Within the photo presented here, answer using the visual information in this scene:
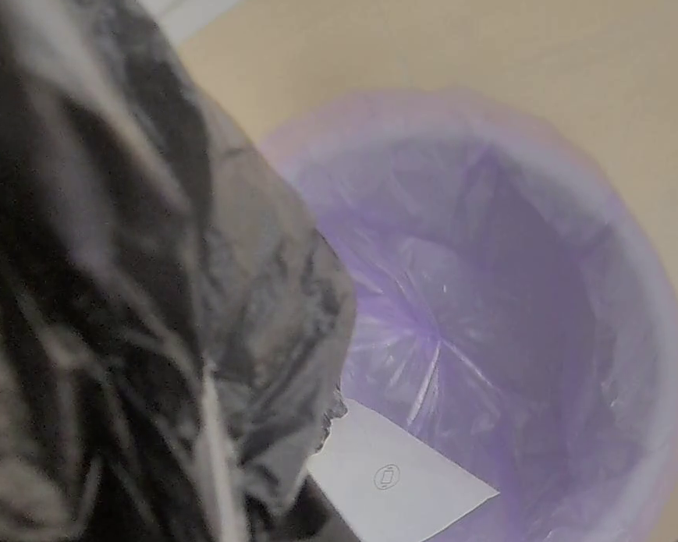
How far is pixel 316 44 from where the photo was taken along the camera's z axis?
0.45 m

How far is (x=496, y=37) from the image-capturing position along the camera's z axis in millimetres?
371

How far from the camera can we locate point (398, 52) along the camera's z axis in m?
0.41

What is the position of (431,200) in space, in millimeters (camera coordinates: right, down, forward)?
(47, -33, 207)

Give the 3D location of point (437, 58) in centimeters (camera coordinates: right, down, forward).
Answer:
(11.3, -20.9, 39.5)

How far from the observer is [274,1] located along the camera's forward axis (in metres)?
0.47

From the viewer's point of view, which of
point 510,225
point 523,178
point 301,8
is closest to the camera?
point 523,178

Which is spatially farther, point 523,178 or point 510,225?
point 510,225

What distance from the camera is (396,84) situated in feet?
1.36

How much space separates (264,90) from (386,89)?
159mm

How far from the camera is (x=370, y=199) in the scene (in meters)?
0.21

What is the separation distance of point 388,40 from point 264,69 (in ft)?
0.54

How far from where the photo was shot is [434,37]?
393 mm

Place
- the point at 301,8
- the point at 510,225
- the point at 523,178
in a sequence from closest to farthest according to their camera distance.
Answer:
1. the point at 523,178
2. the point at 510,225
3. the point at 301,8

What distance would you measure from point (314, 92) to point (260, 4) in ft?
0.56

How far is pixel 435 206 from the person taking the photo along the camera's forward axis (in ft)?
0.69

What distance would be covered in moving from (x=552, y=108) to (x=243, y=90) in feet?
1.18

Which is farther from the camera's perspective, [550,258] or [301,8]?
[301,8]

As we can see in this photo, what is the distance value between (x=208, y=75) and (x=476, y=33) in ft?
1.17

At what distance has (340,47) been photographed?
1.422 feet

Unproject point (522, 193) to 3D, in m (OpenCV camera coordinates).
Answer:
(0.078, -0.029, 0.173)
